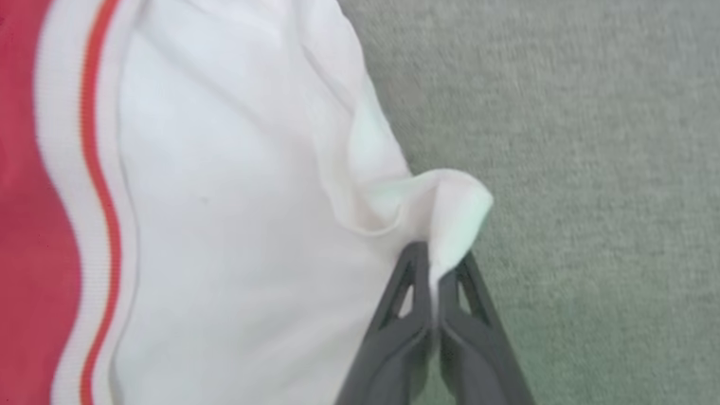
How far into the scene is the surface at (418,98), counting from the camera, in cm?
Roughly 14.4 cm.
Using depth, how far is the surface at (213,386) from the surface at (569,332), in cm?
Roughly 10.0 cm.
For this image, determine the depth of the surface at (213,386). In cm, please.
Roughly 12.8 cm.
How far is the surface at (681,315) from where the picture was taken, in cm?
Roughly 12.7 cm.
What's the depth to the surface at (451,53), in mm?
Roughly 146 mm.
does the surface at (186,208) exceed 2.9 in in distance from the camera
Yes.
